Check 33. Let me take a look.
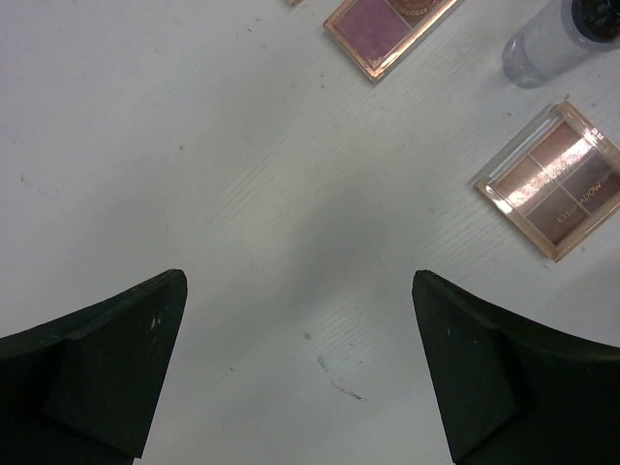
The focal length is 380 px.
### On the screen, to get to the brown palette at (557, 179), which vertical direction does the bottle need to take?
down

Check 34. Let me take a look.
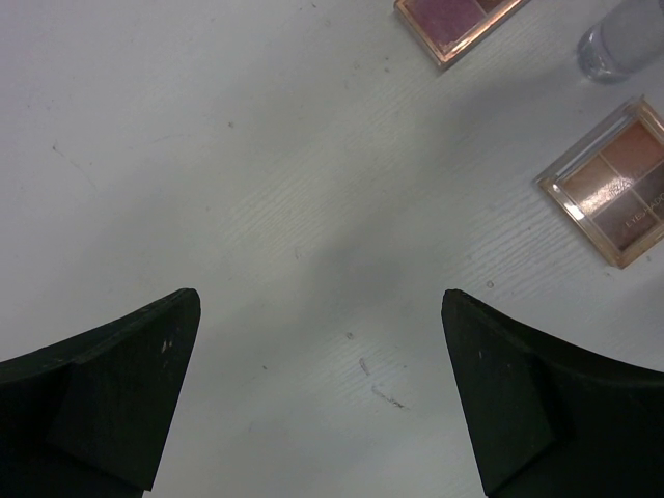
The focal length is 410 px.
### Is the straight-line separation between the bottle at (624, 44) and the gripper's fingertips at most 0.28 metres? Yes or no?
yes

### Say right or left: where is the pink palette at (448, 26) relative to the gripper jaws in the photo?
right

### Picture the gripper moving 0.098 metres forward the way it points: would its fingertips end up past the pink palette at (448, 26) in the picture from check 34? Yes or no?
no

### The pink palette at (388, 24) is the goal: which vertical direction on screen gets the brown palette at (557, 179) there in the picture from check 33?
up

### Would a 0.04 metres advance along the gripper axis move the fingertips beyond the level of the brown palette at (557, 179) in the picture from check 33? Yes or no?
no

